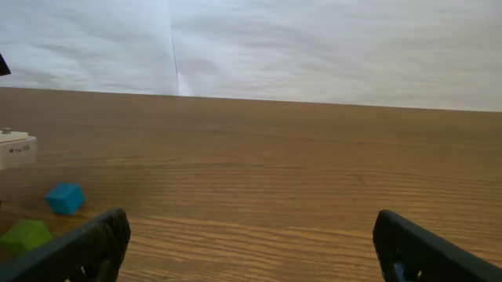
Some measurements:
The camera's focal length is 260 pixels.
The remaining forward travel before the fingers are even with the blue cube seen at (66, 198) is 6.4in.
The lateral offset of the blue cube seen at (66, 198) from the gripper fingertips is 8.9in to the left.
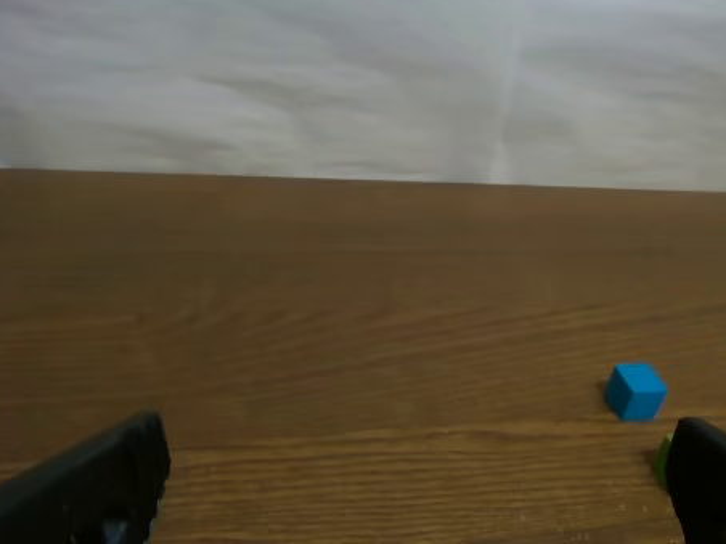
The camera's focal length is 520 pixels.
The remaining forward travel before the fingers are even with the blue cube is 7.9in.
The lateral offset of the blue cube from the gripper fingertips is 5.3in to the right.
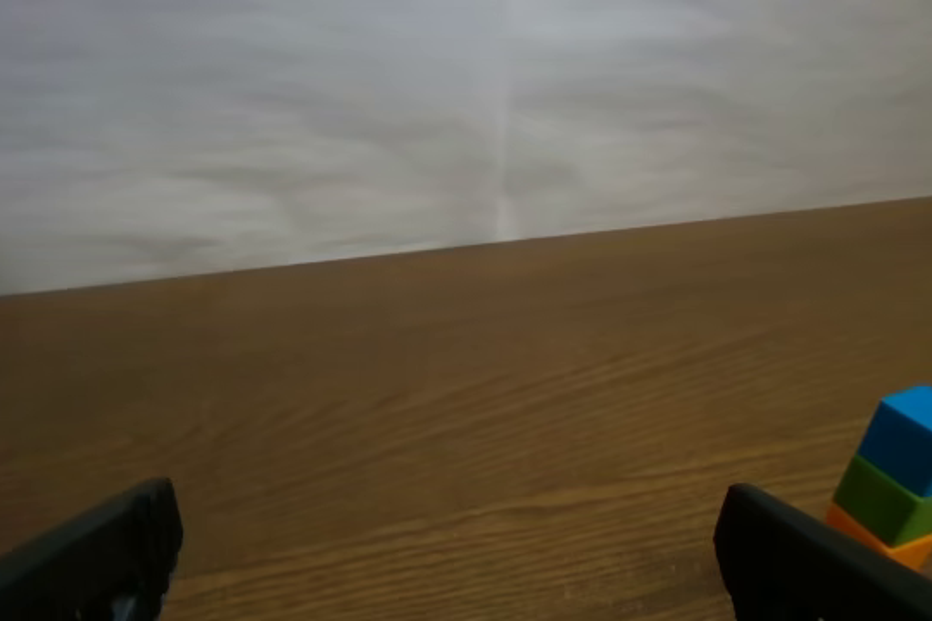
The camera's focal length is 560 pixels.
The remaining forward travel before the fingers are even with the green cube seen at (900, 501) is 4.7in.
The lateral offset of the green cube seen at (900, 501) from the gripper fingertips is 7.5in to the right.
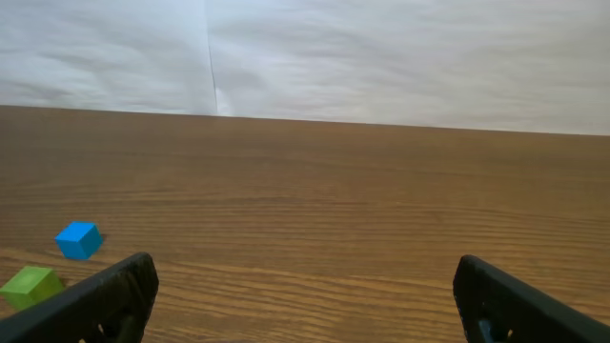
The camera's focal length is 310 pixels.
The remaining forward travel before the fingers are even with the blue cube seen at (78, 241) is 6.4in.
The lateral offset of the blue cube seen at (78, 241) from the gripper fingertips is 8.9in to the left.
